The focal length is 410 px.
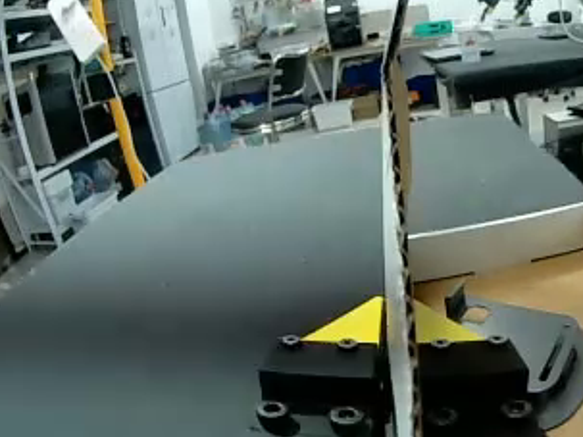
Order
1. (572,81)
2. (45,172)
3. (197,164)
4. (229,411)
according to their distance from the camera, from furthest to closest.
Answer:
(45,172) → (572,81) → (197,164) → (229,411)

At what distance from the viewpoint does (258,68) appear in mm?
4483

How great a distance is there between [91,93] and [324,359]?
4.14m

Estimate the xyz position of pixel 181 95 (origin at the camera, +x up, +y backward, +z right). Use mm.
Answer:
(1332, -4390, -1299)

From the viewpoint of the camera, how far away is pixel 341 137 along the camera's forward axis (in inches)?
27.99

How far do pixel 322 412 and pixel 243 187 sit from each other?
1.725ft

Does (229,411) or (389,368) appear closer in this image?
(389,368)

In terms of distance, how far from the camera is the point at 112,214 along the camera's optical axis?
2.094ft

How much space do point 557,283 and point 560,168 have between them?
0.22 m

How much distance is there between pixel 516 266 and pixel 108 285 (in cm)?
39.1

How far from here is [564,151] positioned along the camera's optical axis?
1704 mm

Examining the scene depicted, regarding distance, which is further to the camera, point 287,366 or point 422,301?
point 422,301

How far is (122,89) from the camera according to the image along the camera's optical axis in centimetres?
368.9

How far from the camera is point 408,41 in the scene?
4.14 metres

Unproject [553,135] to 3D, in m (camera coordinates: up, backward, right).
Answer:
(0.413, -1.794, 1.370)

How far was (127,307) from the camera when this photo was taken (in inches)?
14.21

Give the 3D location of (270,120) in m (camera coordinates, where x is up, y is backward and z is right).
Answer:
(0.404, -1.669, -0.095)

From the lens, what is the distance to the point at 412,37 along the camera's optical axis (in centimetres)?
413.1

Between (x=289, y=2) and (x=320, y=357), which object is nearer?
(x=320, y=357)

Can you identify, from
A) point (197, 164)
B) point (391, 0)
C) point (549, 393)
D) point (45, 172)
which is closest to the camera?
point (549, 393)

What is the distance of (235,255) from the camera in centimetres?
40.3

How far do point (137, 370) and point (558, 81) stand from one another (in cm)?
140.4

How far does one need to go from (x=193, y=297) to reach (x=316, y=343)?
279 millimetres
